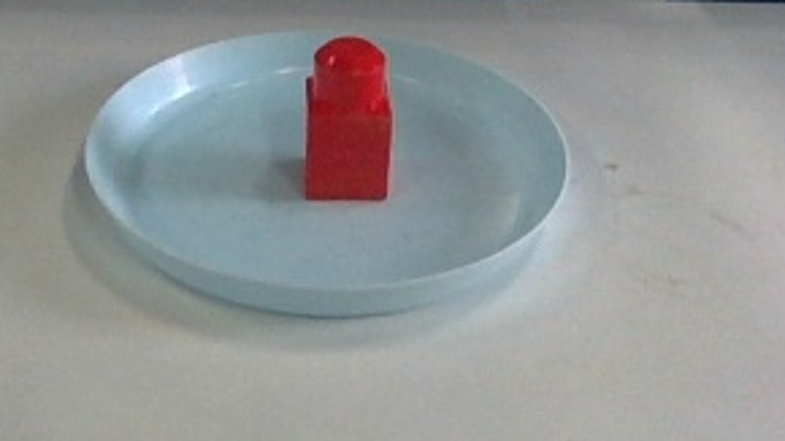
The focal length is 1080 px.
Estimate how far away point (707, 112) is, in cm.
48.6
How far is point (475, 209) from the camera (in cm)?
40.0
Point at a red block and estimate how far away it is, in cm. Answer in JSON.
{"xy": [350, 128], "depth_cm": 38.7}
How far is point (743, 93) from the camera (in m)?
0.50
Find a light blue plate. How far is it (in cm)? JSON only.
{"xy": [193, 155], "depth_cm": 42.8}
